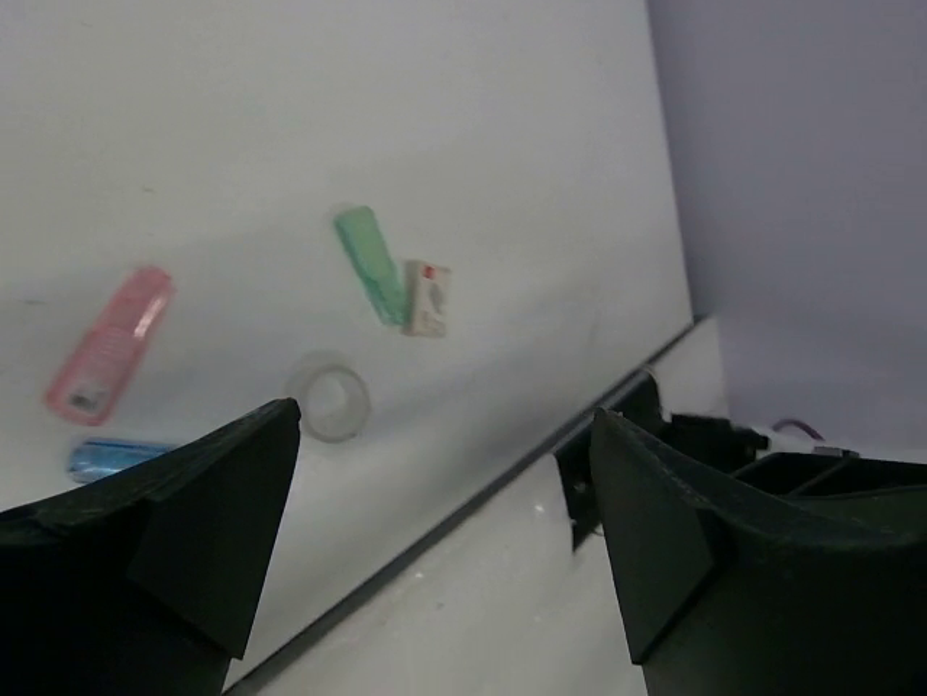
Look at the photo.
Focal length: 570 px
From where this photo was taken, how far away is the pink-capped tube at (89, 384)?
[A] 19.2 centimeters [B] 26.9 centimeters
[B]
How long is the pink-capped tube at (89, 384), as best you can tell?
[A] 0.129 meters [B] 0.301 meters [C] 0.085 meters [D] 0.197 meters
[C]
